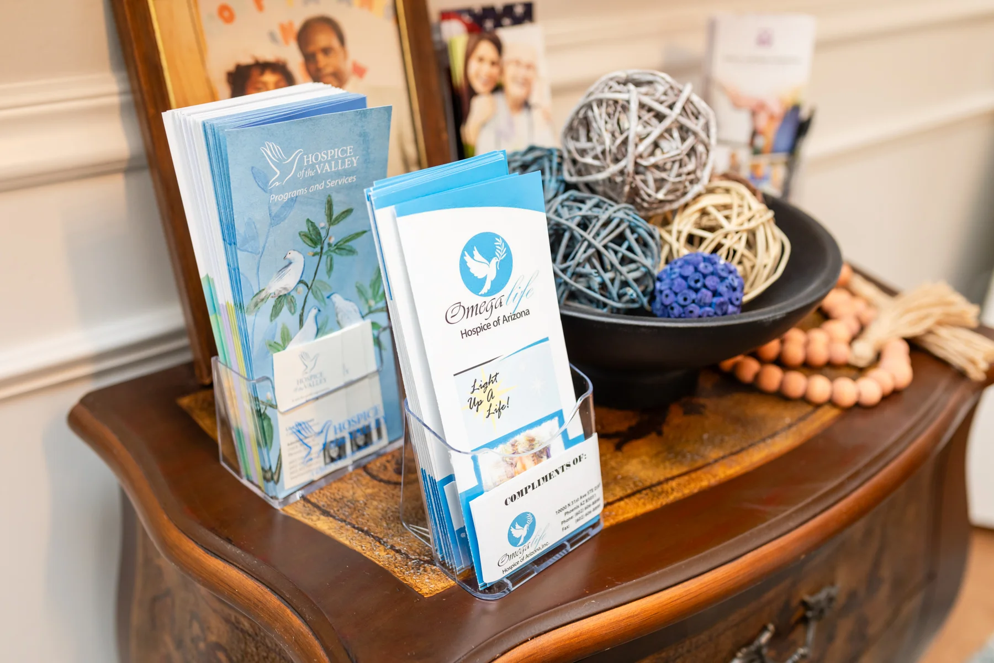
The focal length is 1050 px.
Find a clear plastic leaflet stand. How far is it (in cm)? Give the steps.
Position in the image: (538, 451)
Endpoints: (418, 537), (596, 433)
Span in pixels = √((596 − 418)² + (537 − 433)²) = 206 px
Real span ≈ 11.5 cm
Depth = focal length × real span / span in pixels = 1050 × 11.5 / 206 = 58.6 cm
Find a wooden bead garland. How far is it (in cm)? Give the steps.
Position in the image: (826, 353)
Endpoints: (720, 369), (909, 349)
Span in pixels = √((909 − 720)² + (369 − 349)²) = 190 px
Real span ≈ 13.7 cm
Depth = focal length × real span / span in pixels = 1050 × 13.7 / 190 = 75.7 cm
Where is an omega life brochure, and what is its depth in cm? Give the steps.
Position in the image: (483, 364)
Endpoints: (447, 164), (522, 567)
Span in pixels = √((522 − 447)² + (567 − 164)²) = 410 px
Real span ≈ 21.2 cm
Depth = focal length × real span / span in pixels = 1050 × 21.2 / 410 = 54.3 cm
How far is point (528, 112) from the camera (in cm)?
84.1
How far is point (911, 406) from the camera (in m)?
0.716
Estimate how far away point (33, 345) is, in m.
0.710
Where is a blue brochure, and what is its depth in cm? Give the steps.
Position in the image: (293, 272)
Endpoints: (266, 94), (320, 475)
Span in pixels = √((320 − 266)² + (475 − 94)²) = 385 px
Real span ≈ 21.5 cm
Depth = focal length × real span / span in pixels = 1050 × 21.5 / 385 = 58.6 cm
